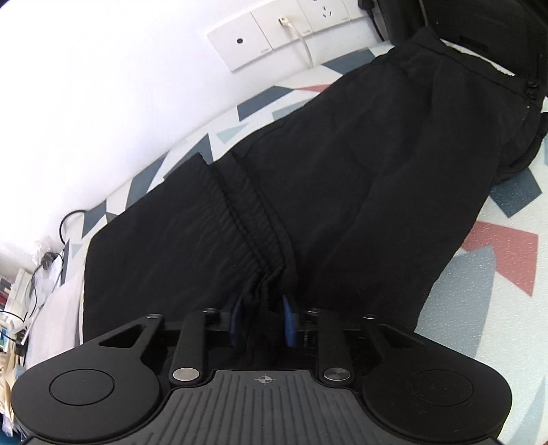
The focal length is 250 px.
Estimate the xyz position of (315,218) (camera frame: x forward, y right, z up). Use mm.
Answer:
(199, 42, 15)

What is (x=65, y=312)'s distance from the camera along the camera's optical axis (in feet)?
1.253

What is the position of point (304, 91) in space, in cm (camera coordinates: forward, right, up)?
(36.3, 6.9, 23.8)

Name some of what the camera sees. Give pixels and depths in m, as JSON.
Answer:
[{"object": "garment", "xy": [342, 171], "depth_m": 0.208}]

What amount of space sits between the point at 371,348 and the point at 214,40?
515mm

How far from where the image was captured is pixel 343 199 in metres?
0.195

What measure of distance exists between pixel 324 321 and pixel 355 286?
0.066 m

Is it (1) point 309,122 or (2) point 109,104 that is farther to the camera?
(2) point 109,104

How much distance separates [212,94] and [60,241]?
60.2cm

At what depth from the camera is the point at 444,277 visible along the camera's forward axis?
135 millimetres

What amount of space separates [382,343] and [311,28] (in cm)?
53.8

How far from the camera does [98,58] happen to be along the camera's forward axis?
32.5 centimetres

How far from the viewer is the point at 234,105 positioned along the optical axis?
1.551ft

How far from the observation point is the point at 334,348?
0.226 ft

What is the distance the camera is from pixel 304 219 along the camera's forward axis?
20.3 cm

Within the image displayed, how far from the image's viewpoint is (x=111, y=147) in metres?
0.472

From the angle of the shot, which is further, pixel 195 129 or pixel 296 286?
pixel 195 129

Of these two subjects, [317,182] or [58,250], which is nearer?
[317,182]
